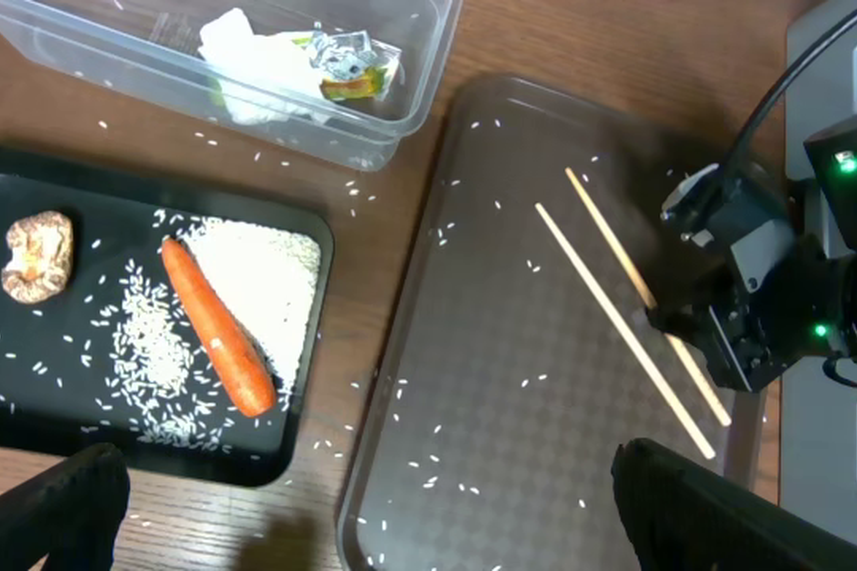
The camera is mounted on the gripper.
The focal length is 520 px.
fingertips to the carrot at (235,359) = 11 inches
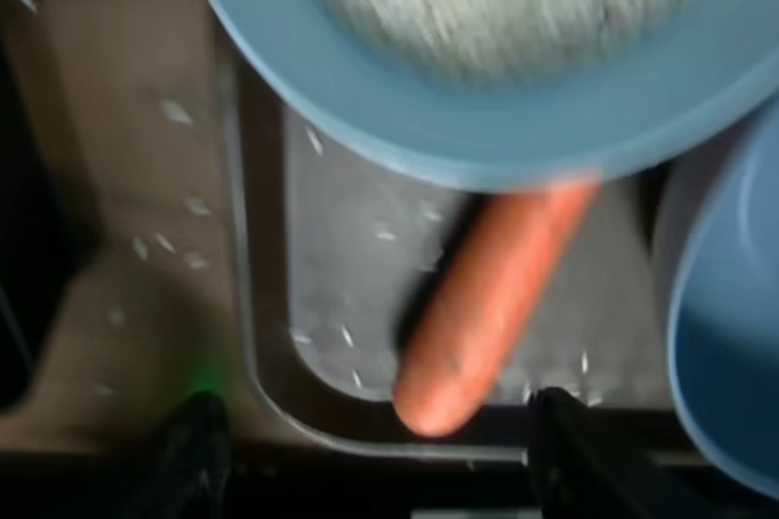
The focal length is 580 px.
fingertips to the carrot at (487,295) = 3 inches
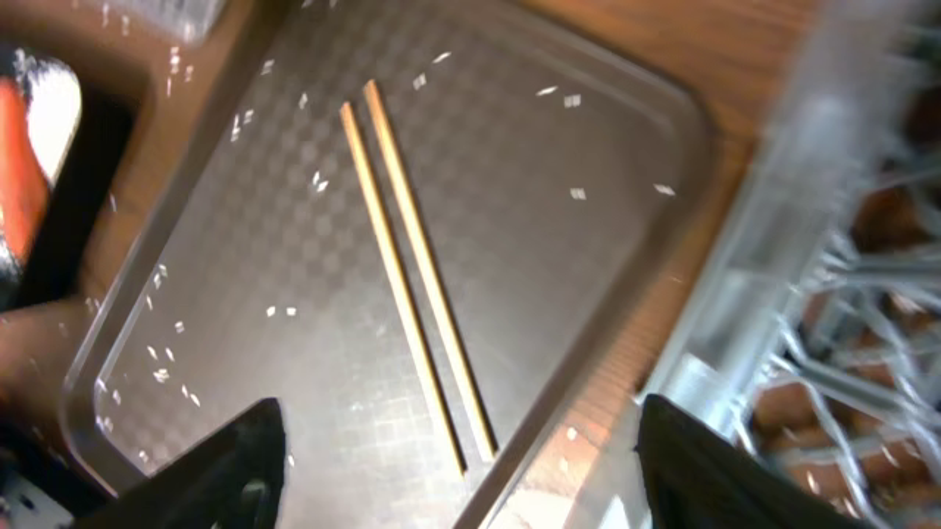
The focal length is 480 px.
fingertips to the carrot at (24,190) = 16 inches
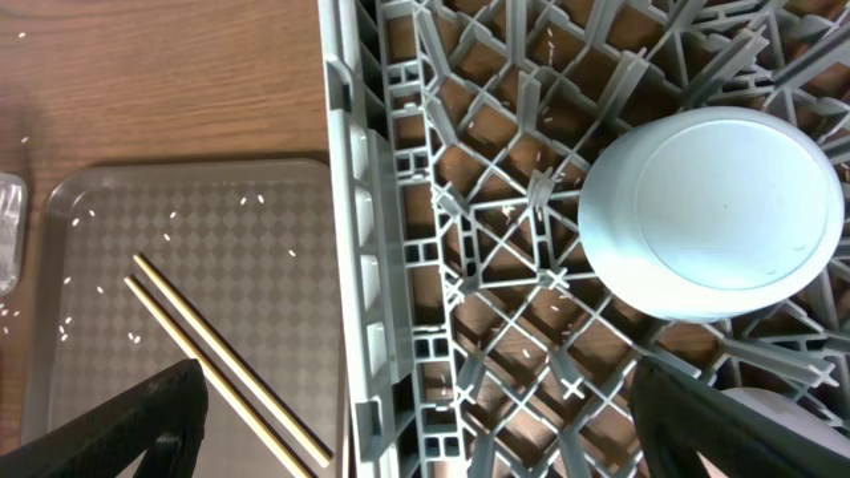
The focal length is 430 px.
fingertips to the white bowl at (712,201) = 7 inches
